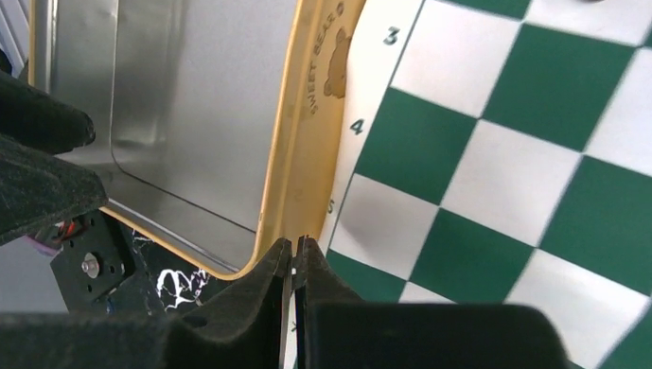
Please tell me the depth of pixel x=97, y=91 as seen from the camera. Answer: 266 millimeters
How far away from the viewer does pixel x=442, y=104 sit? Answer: 169 millimeters
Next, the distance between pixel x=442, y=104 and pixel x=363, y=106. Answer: 35 millimeters
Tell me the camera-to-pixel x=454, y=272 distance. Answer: 172 millimeters
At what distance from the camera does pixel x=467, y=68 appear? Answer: 163 millimeters
